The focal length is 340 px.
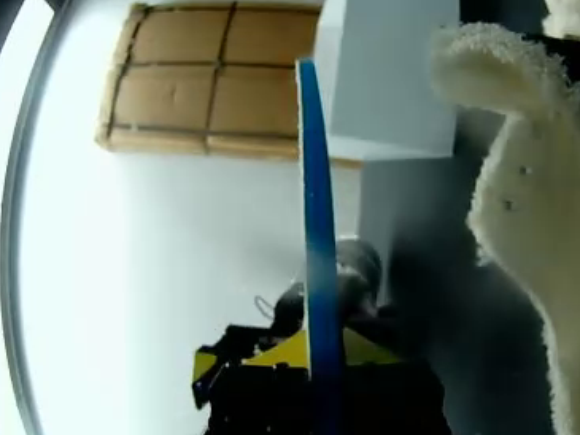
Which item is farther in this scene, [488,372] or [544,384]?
[488,372]

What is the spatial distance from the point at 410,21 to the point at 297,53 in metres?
1.273

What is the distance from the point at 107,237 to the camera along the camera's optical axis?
1.534 meters

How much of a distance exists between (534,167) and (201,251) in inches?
60.43

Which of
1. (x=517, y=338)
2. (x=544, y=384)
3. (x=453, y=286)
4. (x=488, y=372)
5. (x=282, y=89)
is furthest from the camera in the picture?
(x=282, y=89)

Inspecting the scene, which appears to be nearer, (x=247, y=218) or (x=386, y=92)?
(x=386, y=92)

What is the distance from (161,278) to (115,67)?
1099 millimetres

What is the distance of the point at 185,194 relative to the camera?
1.552 m

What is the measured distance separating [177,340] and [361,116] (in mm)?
1534

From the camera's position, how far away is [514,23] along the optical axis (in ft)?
0.704

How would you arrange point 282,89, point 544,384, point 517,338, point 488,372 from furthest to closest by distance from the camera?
point 282,89 > point 488,372 > point 517,338 > point 544,384

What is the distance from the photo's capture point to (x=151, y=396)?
1.515m

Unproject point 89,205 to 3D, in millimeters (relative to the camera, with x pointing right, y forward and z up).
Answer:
(-1048, 1536, 57)

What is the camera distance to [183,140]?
145.7 cm

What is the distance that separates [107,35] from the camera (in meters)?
1.569

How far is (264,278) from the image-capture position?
1.555m

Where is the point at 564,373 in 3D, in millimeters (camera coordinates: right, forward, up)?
(126, 106, -76)

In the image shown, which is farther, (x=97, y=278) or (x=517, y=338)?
(x=97, y=278)

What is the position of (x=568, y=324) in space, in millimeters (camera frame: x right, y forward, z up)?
(125, 109, -51)

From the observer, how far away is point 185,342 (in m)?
1.529

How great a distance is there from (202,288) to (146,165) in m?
0.651

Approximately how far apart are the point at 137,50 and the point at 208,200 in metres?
0.894

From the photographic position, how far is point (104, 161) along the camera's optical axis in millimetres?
1546
